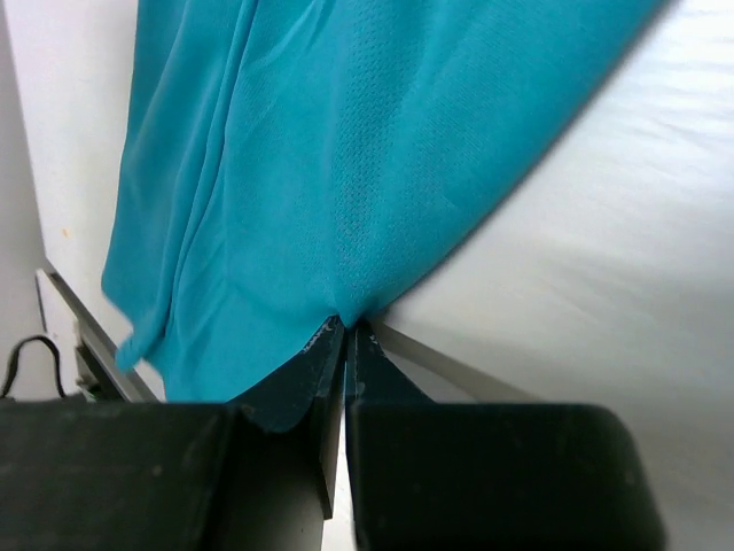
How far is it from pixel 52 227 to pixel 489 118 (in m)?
0.593

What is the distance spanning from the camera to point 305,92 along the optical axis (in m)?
0.152

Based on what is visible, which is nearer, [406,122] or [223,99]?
[406,122]

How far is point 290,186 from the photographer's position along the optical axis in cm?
16.7

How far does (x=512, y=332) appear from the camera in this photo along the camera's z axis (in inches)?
4.37

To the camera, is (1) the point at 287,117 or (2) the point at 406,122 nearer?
(2) the point at 406,122

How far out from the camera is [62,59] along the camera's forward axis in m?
0.354

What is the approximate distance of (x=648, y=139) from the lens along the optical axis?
0.083 meters

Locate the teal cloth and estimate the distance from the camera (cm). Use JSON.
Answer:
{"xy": [344, 172], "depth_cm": 13.4}

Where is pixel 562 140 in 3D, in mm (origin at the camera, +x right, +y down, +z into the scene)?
(41, -30, 94)

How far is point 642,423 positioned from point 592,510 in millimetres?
76

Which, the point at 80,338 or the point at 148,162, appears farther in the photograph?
the point at 80,338

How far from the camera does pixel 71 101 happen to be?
0.359 metres

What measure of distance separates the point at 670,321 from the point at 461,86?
0.068 m

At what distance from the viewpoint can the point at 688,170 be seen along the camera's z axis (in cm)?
7.9

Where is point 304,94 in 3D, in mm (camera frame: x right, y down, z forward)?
(-21, -64, 153)

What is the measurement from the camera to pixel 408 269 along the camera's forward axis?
12.8cm

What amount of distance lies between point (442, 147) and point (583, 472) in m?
0.094
